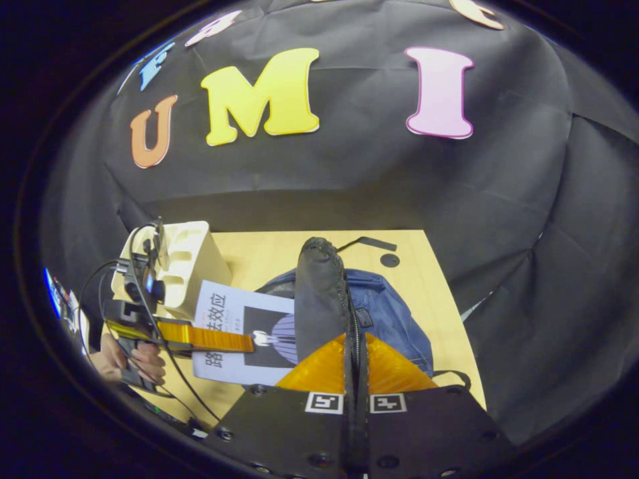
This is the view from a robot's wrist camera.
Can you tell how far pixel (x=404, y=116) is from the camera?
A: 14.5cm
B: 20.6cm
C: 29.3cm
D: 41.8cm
D
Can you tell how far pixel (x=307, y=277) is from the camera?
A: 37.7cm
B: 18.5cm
B
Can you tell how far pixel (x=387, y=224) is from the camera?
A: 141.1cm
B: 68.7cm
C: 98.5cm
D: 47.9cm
B
